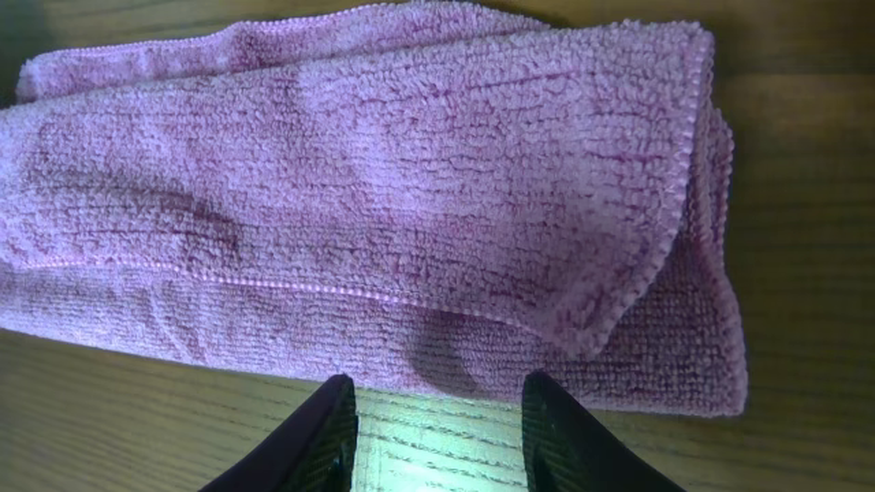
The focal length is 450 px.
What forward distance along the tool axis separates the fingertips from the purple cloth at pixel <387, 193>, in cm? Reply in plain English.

Moving straight along its axis, the tool tip reaches the level of the purple cloth at pixel <387, 193> after 4 cm.

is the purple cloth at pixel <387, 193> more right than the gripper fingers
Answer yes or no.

No

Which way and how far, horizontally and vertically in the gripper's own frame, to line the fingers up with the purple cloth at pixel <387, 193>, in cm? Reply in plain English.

In the gripper's frame, pointing the fingers straight at the purple cloth at pixel <387, 193> calls for a shift of 1 cm to the left and 4 cm up.

